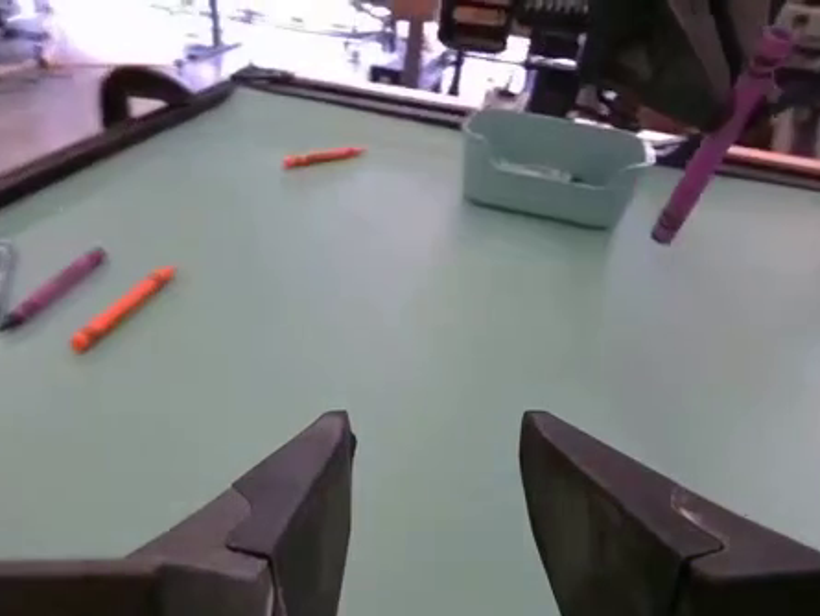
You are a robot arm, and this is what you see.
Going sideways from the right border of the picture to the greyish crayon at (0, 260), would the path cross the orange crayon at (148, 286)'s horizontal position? yes
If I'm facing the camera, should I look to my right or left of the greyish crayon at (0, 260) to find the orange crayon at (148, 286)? left
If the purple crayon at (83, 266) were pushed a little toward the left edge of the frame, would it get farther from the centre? yes
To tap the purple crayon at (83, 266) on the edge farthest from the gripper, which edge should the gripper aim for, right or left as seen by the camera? left
